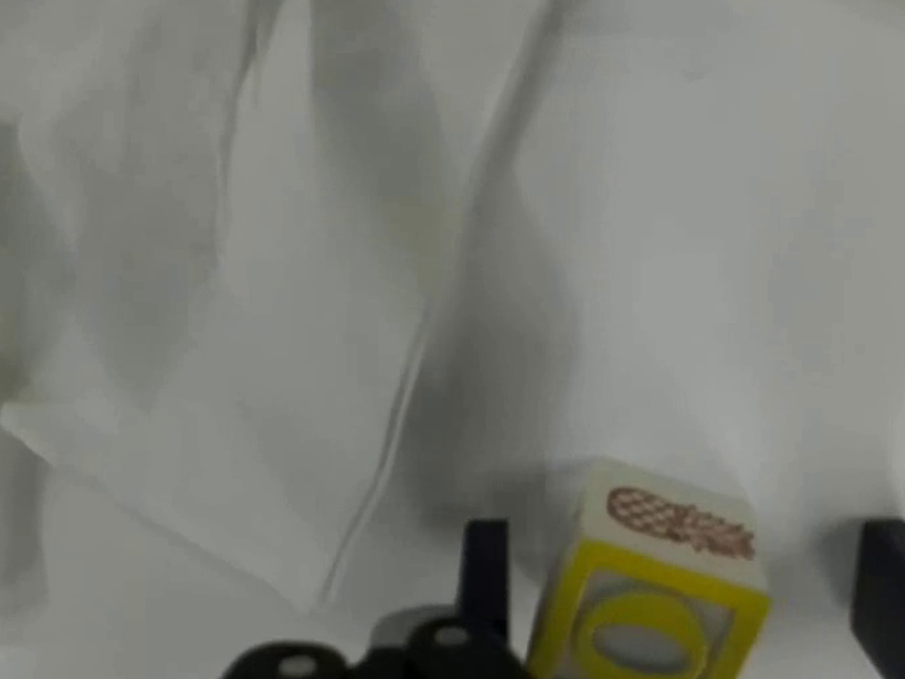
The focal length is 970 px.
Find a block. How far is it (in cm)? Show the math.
Position in the image: (655, 602)
Edge pixels: (557, 567), (753, 640)
Size in pixels = √((753 − 557)² + (640 − 567)²) = 209 px
True size ≈ 3.1 cm
Depth = focal length × true size / size in pixels = 970 × 3.1 / 209 = 14.4 cm
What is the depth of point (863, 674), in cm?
17.9
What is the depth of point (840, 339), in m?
0.155
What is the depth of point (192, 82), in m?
0.146
